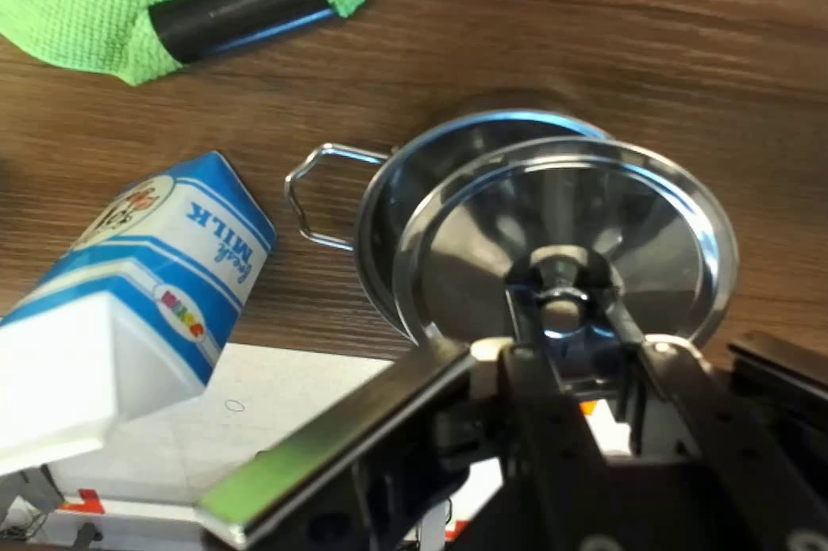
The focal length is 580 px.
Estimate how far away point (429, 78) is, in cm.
19.5
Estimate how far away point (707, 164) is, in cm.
21.2
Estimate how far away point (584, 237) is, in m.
0.175
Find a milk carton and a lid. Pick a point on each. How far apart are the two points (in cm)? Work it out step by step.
Milk carton: pixel (141, 285), depth ≈ 15.2 cm
Lid: pixel (562, 219), depth ≈ 17.3 cm
Difference across the image ≈ 11.4 cm
Depth difference = 17.3 − 15.2 = 2.1 cm
Total distance = √(difference across the image² + depth difference²) = √(11.4² + 2.1²) = 11.6 cm
